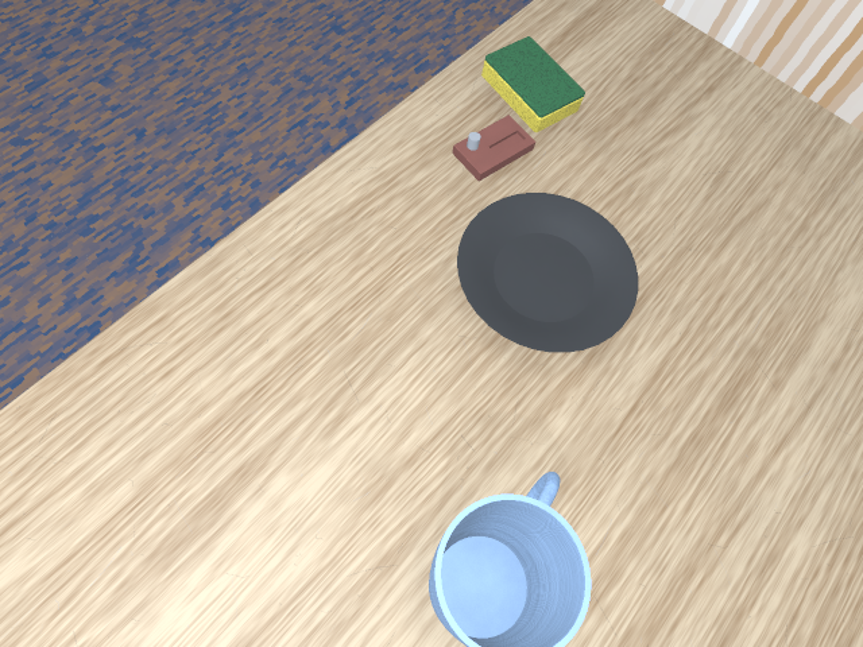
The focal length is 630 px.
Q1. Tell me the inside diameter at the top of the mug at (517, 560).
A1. Roughly 3.6 in.

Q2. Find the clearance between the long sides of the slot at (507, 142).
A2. Roughly 0.6 in.

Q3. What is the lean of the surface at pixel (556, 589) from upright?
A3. Roughly 4 degrees.

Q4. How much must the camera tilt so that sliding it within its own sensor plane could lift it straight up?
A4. Roughly 64 degrees.

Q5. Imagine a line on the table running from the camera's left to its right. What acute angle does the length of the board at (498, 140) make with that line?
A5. Roughly 38 degrees.

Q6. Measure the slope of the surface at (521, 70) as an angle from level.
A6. Roughly 0 degrees.

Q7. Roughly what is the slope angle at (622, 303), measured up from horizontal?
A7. Roughly 25 degrees.

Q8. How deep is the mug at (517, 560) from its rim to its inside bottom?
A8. Roughly 5.0 in.

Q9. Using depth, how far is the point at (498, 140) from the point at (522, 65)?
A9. Roughly 4.2 in.

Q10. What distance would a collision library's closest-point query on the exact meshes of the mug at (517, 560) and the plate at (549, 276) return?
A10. Roughly 5.2 in.

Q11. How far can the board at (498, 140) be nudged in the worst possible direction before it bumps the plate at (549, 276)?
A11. Roughly 1.7 in.

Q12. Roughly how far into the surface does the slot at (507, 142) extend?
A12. Roughly 0.2 in.

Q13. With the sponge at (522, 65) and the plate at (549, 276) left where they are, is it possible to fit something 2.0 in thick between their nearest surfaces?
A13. Yep.

